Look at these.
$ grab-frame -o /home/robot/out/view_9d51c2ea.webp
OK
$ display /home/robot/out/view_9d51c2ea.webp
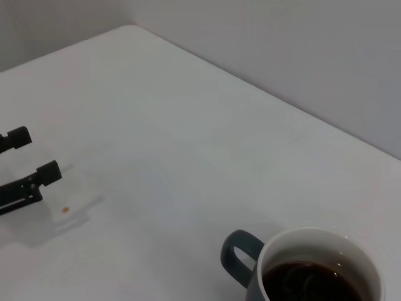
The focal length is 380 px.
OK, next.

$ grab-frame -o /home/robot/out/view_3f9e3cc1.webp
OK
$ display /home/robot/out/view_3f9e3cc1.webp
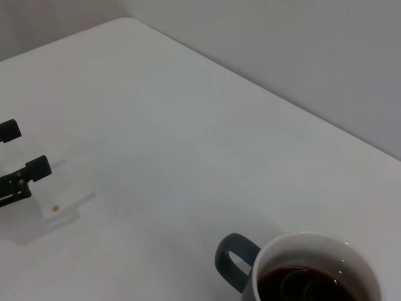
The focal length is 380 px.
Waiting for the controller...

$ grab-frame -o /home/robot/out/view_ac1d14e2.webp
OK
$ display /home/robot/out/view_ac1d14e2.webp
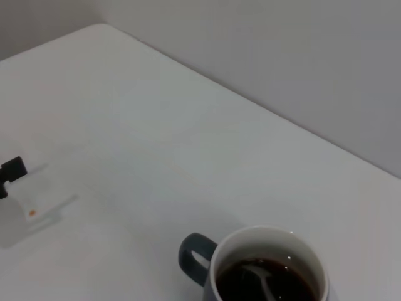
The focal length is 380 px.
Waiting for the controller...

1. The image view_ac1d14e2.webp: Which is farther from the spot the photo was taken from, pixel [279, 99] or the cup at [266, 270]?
pixel [279, 99]
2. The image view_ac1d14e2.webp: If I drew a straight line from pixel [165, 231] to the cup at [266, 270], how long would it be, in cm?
12.8
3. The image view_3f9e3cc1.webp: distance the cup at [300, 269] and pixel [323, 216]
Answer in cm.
11.7
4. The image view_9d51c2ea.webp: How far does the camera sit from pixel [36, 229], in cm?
37.8
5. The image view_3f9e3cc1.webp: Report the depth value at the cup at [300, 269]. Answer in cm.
26.1
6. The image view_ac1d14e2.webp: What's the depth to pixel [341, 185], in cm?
41.8
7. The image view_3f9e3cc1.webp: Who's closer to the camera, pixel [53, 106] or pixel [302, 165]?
pixel [302, 165]
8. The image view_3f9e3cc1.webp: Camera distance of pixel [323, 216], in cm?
36.7
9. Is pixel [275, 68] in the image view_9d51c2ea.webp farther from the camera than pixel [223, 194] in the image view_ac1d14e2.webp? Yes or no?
Yes.
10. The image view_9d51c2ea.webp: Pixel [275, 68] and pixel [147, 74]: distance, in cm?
20.0
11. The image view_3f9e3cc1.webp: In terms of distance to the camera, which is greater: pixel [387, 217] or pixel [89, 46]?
pixel [89, 46]
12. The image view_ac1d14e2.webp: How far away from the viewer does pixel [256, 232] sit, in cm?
27.5
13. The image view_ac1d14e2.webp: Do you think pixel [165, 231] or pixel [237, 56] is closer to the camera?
pixel [165, 231]
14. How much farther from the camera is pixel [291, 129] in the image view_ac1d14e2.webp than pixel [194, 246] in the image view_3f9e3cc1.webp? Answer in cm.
13.8
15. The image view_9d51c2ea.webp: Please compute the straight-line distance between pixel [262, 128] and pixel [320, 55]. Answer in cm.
11.1
